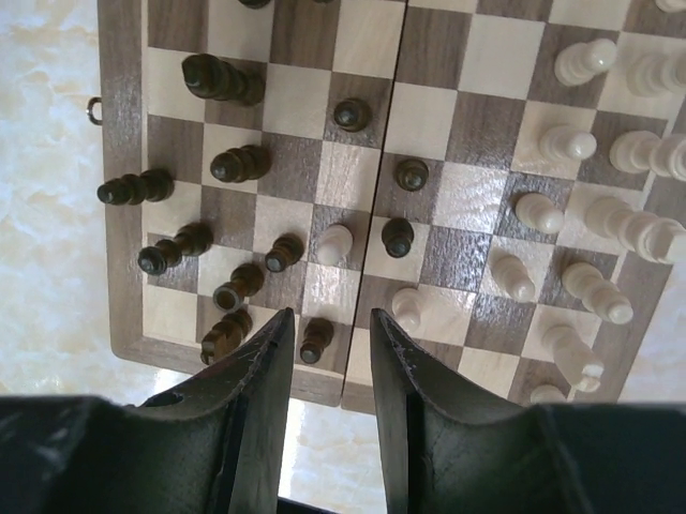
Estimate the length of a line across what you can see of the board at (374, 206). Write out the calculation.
True span ≈ 26.0 cm
Edges: (143, 206), (677, 206)
Apparent span = 677 - 143 = 534 px
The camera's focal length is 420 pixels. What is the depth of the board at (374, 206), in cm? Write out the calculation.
Depth = focal length · true span / apparent span = 420 · 26.0 / 534 = 20.4 cm
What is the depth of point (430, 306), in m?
0.216
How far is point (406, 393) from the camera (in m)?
0.078
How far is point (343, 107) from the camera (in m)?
0.168
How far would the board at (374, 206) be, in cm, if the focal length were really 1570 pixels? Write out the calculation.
Depth = focal length · true span / apparent span = 1570 · 26.0 / 534 = 76.4 cm
